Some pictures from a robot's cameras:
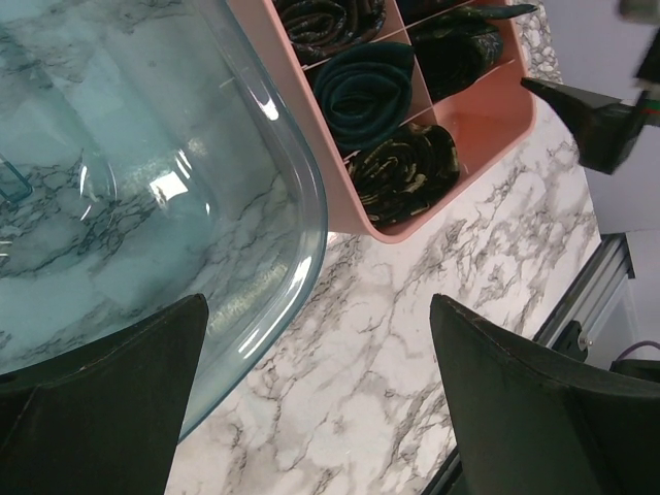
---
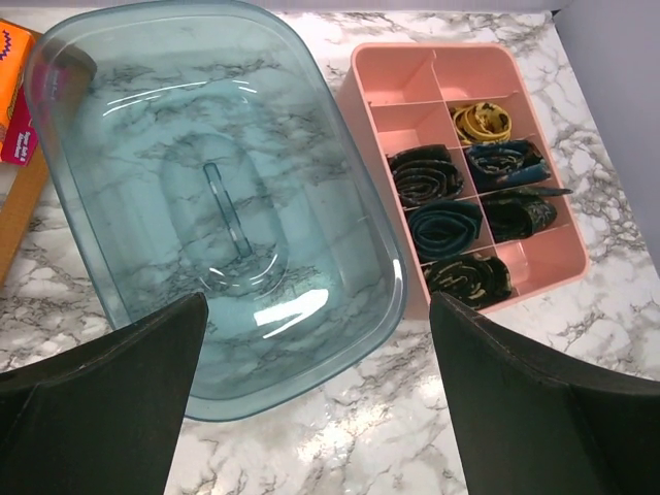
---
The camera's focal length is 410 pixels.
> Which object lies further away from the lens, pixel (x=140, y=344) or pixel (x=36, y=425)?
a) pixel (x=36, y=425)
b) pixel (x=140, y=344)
b)
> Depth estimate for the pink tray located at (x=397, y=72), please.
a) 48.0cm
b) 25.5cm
a)
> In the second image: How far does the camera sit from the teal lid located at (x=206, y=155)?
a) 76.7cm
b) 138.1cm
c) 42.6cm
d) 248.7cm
c)
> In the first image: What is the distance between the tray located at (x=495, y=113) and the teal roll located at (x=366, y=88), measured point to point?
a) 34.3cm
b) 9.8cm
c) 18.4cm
c)
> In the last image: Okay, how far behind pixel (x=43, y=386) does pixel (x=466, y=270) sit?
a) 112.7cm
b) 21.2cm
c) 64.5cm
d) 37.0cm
d)
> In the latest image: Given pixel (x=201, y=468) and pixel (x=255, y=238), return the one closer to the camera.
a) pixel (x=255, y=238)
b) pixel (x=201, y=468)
b)
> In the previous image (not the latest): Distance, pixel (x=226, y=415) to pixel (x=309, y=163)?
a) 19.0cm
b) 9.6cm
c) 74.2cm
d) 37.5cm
a)
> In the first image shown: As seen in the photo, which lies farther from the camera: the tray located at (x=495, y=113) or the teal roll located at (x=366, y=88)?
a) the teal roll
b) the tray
b)
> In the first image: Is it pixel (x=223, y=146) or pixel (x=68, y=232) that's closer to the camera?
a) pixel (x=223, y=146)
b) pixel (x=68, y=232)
b)
